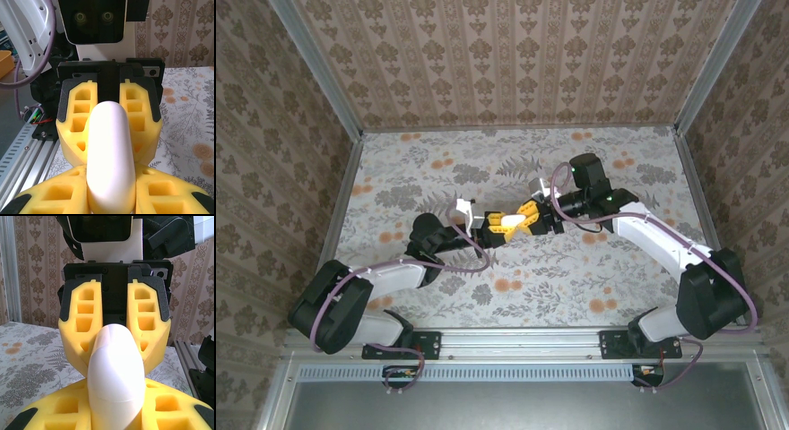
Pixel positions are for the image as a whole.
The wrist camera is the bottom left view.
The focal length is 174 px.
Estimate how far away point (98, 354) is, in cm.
6.4
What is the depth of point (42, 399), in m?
0.068
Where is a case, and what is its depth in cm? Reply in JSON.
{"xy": [112, 376], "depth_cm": 5.7}
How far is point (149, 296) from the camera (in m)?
0.117
